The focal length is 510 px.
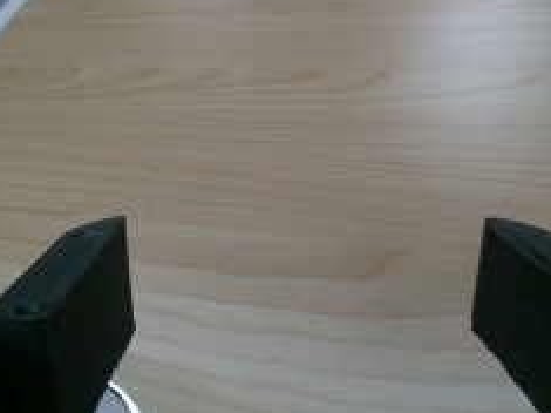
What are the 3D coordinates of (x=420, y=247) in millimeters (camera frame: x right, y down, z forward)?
(51, 14, 180)

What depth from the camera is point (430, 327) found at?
162 mm

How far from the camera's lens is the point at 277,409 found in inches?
6.02

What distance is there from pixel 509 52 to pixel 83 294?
0.225 m

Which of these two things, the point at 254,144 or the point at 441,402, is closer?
the point at 441,402

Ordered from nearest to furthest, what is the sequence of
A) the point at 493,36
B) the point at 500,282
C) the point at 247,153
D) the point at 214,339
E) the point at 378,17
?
the point at 500,282, the point at 214,339, the point at 247,153, the point at 493,36, the point at 378,17

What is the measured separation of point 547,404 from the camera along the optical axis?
0.078 metres

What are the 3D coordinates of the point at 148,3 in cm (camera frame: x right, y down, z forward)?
(-7.8, -12.5, 31.3)

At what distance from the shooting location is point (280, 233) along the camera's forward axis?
0.632ft

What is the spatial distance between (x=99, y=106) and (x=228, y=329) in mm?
146

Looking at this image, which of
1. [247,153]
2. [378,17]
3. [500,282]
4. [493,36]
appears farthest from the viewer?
[378,17]

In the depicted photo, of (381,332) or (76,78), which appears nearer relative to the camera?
(381,332)

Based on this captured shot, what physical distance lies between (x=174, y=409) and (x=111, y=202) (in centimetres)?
9.5

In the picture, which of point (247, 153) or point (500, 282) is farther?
point (247, 153)

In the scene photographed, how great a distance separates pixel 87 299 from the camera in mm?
76

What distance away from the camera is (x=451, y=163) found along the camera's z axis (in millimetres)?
201

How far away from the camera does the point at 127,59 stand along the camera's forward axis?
0.279 meters

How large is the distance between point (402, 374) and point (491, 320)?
0.228 feet

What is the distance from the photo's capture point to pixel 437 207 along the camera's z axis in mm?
189

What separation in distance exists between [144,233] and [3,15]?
0.229 metres

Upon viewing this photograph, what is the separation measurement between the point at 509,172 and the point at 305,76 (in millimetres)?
103

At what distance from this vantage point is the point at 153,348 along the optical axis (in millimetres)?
171

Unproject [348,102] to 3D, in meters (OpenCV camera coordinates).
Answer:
(0.032, -0.047, 0.231)
